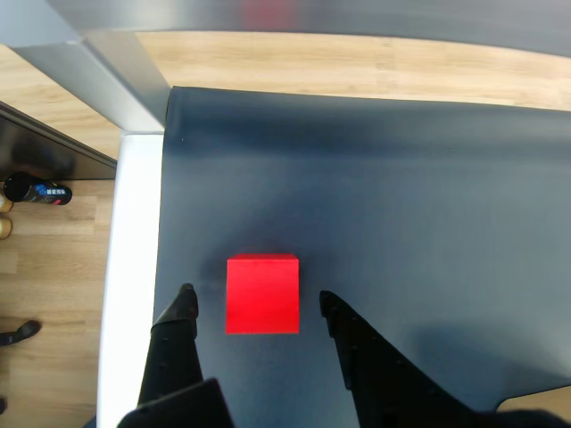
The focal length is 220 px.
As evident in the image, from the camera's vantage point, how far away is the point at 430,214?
0.191 metres

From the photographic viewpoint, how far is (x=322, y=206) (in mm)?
188

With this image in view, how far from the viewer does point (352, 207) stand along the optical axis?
18.9cm

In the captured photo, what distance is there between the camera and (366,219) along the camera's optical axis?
0.189 metres

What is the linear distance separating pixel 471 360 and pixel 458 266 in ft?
0.253

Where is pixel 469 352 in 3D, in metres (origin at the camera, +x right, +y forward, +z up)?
(0.158, 0.180, -0.115)

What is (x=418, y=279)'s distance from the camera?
0.607 ft

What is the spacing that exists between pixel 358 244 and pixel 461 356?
0.405 ft

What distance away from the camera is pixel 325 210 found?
18.8cm

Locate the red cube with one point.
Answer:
(262, 293)

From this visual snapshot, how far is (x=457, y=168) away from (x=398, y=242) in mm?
87

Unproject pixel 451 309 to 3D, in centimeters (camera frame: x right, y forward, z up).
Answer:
(14.5, 18.3, -8.0)

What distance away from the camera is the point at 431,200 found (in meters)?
0.192

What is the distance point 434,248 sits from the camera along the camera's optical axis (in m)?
0.188

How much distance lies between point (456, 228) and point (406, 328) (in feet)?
0.315
